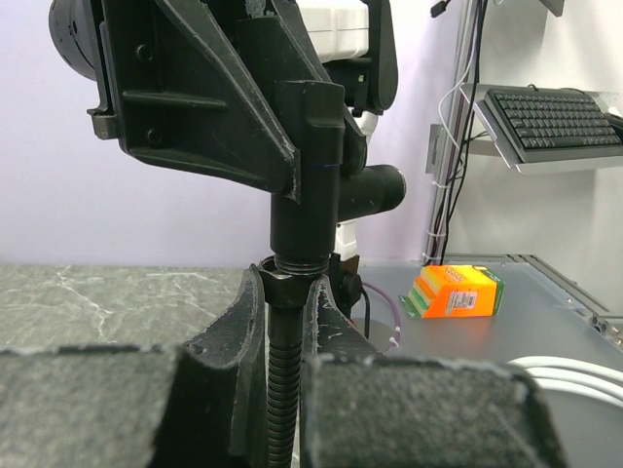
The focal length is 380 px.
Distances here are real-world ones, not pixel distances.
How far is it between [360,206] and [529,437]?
11.8cm

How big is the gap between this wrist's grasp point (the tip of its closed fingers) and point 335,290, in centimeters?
36.7

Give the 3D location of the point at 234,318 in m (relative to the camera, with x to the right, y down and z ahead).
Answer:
(-0.019, 0.021, 0.097)

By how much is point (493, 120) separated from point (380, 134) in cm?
23.4

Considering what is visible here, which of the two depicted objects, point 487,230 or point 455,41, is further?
point 487,230

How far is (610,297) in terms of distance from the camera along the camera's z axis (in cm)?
101.9

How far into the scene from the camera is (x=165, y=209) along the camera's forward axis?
31.95 inches

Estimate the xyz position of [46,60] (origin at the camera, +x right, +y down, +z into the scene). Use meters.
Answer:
(-0.493, -0.327, 0.703)

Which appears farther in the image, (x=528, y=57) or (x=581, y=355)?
(x=528, y=57)

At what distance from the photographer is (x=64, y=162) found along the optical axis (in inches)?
30.31

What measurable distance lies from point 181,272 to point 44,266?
292 mm

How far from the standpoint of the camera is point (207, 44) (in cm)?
11.6

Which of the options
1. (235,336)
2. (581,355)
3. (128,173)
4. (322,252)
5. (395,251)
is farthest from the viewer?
(395,251)

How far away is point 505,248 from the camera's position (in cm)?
95.6

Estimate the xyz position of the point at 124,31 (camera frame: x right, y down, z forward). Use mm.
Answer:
(-66, -72, 133)

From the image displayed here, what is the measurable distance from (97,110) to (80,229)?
78.5 centimetres

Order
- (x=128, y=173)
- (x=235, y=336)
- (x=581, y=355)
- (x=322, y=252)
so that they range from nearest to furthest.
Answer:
1. (x=235, y=336)
2. (x=322, y=252)
3. (x=581, y=355)
4. (x=128, y=173)

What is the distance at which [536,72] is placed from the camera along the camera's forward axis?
818 mm

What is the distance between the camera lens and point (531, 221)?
0.937 m

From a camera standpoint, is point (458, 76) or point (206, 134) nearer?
point (206, 134)

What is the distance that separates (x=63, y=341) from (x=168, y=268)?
26.5 cm

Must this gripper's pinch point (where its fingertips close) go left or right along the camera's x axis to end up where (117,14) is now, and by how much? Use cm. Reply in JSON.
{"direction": "left", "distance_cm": 6.1}

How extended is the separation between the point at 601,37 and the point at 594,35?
0.052ft

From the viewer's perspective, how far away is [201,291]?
2.371 ft

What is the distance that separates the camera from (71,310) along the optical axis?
2.112 ft

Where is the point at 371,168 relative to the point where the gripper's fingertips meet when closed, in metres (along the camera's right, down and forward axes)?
(0.030, -0.045, 0.004)

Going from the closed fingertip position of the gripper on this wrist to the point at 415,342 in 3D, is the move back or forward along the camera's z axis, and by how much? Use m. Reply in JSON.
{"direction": "forward", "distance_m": 0.442}
